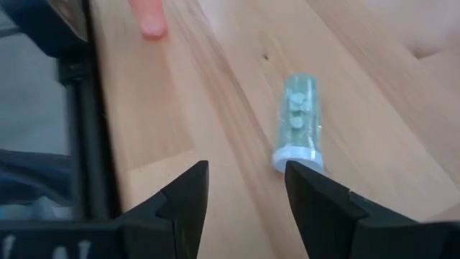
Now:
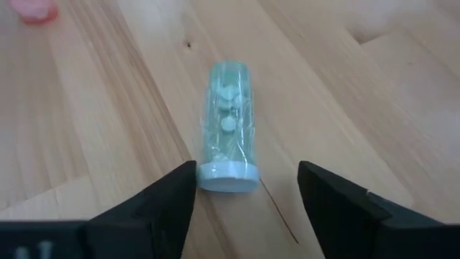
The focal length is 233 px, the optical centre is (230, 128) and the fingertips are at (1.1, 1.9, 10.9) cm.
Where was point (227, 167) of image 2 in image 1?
[298, 151]
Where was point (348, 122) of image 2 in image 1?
[403, 126]
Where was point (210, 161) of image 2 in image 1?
[285, 146]
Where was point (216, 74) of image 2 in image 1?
[290, 83]
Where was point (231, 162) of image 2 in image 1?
[302, 147]
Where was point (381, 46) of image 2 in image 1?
[438, 62]
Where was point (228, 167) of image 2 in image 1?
[300, 151]
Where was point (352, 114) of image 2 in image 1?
[407, 120]
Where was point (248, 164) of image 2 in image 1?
[314, 151]
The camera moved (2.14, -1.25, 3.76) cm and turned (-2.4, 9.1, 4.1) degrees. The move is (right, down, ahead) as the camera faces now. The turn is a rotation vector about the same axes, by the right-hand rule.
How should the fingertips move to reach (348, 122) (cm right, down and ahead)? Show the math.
Same point in image 1: (403, 126)
Lens distortion: small
With the camera's turn undone = (403, 126) rotated by (2.4, -9.1, -4.1) degrees = (351, 107)
Parallax in y = 107 - 122 = -15 px
Pixels from centre = 107 - 128 = -21 px
Depth = (focal length * move down - pixels from centre * move ahead) / parallax = (233 * (-1.25) - (-21) * 3.76) / (-15) = (-291.25 - (-78.96)) / (-15) = -212.29 / (-15) = 14.2 cm
Right of the camera = (x - centre x) * depth / focal length = (348 - 230) * 14.2 / 233 = 7.2 cm
Down from the camera = (y - centre y) * depth / focal length = (122 - 128) * 14.2 / 233 = -0.4 cm
Offset = (right, down, depth) - fingertips = (7.2, -0.4, 14.2) - (1.1, 1.9, 10.9) = (6.1, -2.3, 3.3) cm
If I closed now, would that point be between the fingertips? no
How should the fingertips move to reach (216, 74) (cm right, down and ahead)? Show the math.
Same point in image 1: (290, 83)
Lens distortion: small
With the camera's turn undone = (290, 83) rotated by (2.4, -9.1, -4.1) degrees = (249, 71)
Parallax in x = 249 - 216 = 33 px
Pixels from centre = 249 - 230 = 19 px
Depth = (focal length * move right - pixels from centre * move ahead) / parallax = (233 * 2.14 - 19 * 3.76) / 33 = (498.62 - 71.44) / 33 = 427.18 / 33 = 12.9 cm
Right of the camera = (x - centre x) * depth / focal length = (216 - 230) * 12.9 / 233 = -0.8 cm
Down from the camera = (y - centre y) * depth / focal length = (74 - 128) * 12.9 / 233 = -3.0 cm
Offset = (right, down, depth) - fingertips = (-0.8, -3.0, 12.9) - (1.1, 1.9, 10.9) = (-1.9, -4.9, 2.0) cm
If I closed now, would that point be between the fingertips? no
